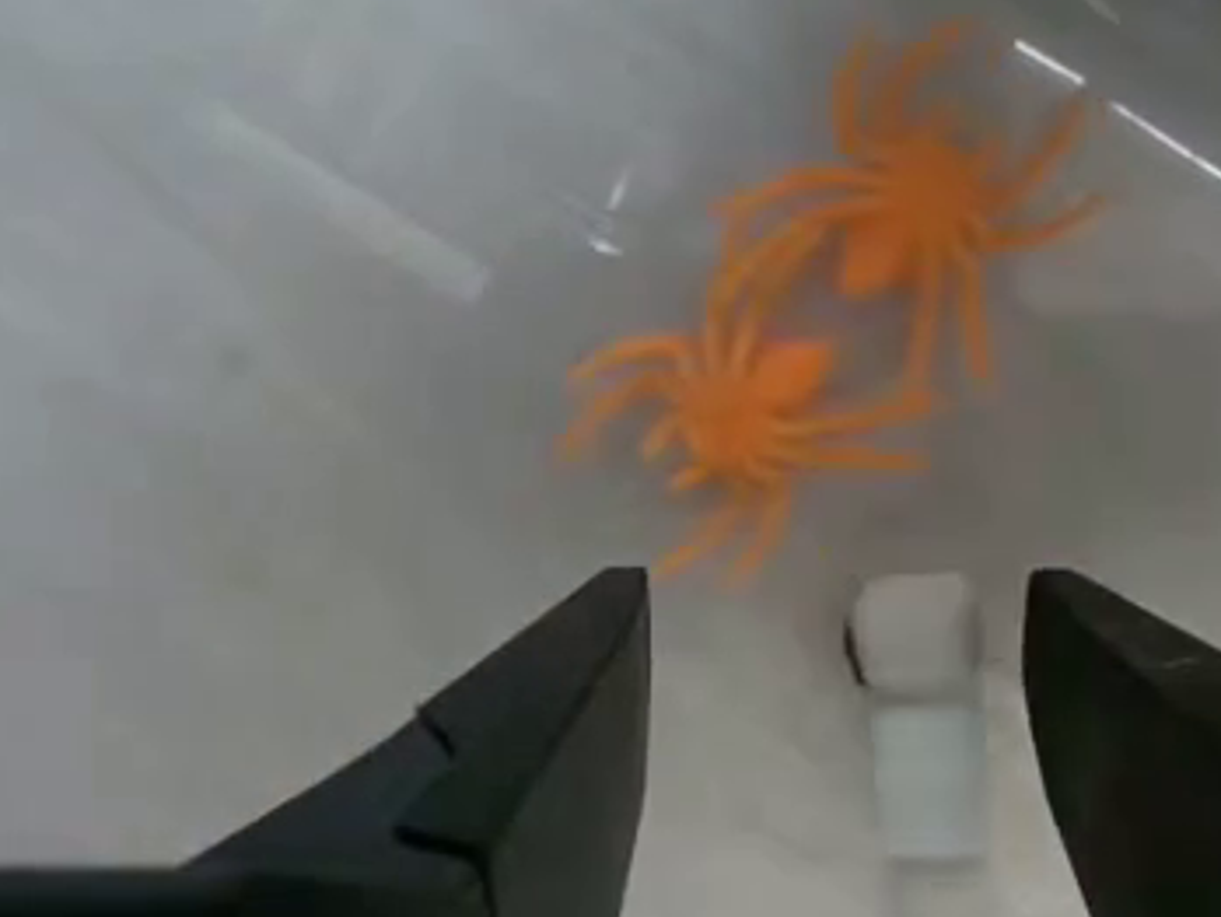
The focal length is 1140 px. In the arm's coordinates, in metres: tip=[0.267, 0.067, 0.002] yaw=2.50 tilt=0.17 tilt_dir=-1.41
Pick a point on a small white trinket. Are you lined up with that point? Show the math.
Small white trinket: at (918, 708)
Where the gripper would land: (865, 613)
Error right in the picture: about 0.006 m
Error up in the picture: about -0.009 m
Picture right, in the arm's axes = (cos(yaw), sin(yaw)) = (cos(2.50), sin(2.50)) = (-0.801, 0.598)
Picture up, in the arm's axes = (-sin(yaw), cos(yaw)) = (-0.598, -0.801)
Move = error right * picture right + error up * picture up = 0.006 * (-0.801, 0.598) + (-0.009) * (-0.598, -0.801) = (0.001, 0.011) m
Goal = tip + move = (0.267, 0.067) + (0.001, 0.011) = (0.268, 0.078) m
Length of the move = sqrt(0.001^2 + 0.011^2) = 0.011 m
Lined up (within 0.02 m)? 0.011 < 0.02, so yes
